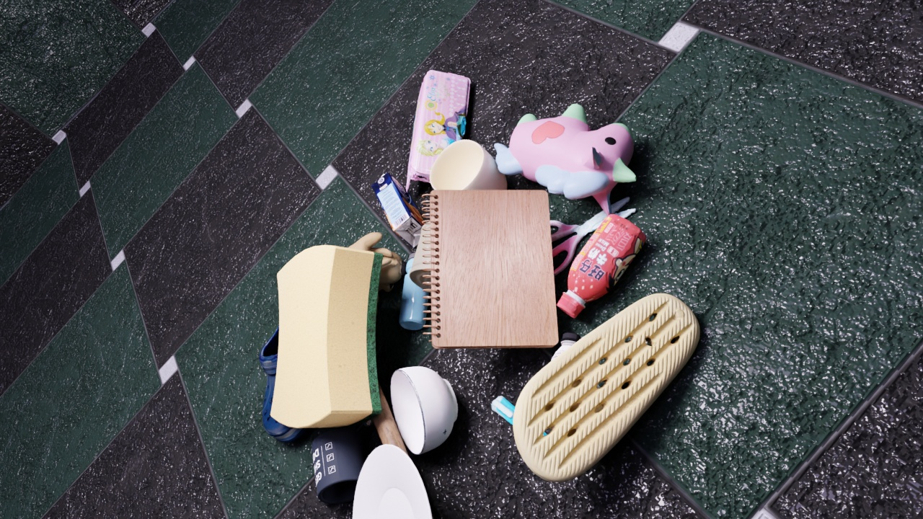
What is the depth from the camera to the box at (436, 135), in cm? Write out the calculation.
Edges: (443, 72), (428, 182)
Real size across the view: about 19.8 cm
Size in pixels = sqrt((443 - 428)^2 + (182 - 72)^2) = 111 px
Focal length: about 660 px
Distance from the camera = focal length * real size / size in pixels = 660 * 19.8 / 111 = 117.7 cm
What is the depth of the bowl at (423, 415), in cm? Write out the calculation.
Edges: (420, 366), (420, 454)
Real size across the view: about 11.7 cm
Size in pixels = 454 - 366 = 88 px
Distance from the camera = focal length * real size / size in pixels = 660 * 11.7 / 88 = 87.7 cm
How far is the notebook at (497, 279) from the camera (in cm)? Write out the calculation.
Edges: (488, 190), (488, 347)
Real size across the view: about 20.5 cm
Size in pixels = 347 - 190 = 157 px
Distance from the camera = focal length * real size / size in pixels = 660 * 20.5 / 157 = 86.2 cm
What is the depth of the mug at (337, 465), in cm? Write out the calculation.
Edges: (338, 428), (338, 503)
Real size across the view: about 10.6 cm
Size in pixels = 503 - 428 = 75 px
Distance from the camera = focal length * real size / size in pixels = 660 * 10.6 / 75 = 93.3 cm
